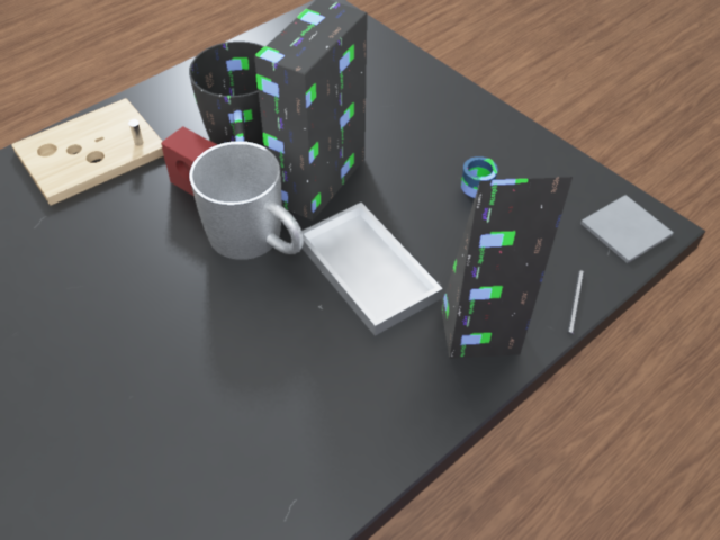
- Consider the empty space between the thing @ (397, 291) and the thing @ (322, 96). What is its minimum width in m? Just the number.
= 0.017
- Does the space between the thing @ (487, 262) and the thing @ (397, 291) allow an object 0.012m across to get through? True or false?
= false
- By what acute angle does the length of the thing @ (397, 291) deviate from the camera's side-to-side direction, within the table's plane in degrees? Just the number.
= 56
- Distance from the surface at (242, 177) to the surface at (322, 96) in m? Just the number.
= 0.125
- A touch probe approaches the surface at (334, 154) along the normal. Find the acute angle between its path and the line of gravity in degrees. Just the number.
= 90
